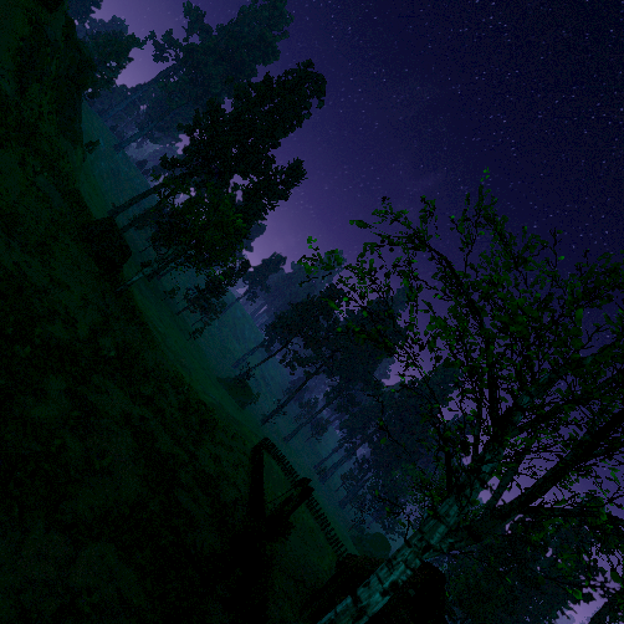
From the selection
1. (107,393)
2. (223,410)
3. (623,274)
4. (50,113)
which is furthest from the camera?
(223,410)

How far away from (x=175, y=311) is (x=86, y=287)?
170 ft

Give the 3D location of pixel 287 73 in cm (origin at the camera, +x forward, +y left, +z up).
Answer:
(6242, 440, 3880)

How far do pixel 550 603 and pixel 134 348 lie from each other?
98559 millimetres

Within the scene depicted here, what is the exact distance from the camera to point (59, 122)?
96.0 feet

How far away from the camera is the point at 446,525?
34.9ft

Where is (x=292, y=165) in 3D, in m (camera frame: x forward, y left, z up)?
(66.45, 3.81, 25.06)

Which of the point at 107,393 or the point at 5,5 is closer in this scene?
the point at 107,393

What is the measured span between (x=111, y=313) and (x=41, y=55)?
17099 mm

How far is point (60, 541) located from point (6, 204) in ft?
49.7

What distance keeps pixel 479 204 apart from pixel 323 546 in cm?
4435

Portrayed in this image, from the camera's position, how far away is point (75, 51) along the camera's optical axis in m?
29.7

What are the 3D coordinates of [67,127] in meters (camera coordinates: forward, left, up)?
(29.99, 20.14, 15.12)

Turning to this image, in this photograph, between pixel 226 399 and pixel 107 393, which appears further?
pixel 226 399

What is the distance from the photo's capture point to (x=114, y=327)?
857 inches

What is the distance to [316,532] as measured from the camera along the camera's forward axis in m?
44.7

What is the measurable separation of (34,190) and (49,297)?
23.1 ft

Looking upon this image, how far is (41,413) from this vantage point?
33.9ft

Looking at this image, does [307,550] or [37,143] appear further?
[307,550]

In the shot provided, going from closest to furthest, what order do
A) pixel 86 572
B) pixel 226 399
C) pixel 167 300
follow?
pixel 86 572, pixel 226 399, pixel 167 300

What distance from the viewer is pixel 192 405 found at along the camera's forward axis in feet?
90.0

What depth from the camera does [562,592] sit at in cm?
8305

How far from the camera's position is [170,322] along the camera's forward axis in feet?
192
